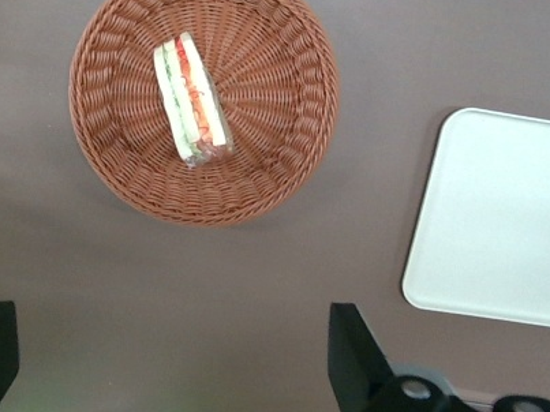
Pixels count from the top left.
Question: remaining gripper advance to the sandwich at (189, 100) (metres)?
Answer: 0.383 m

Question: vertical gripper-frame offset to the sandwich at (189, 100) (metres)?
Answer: 0.030 m up

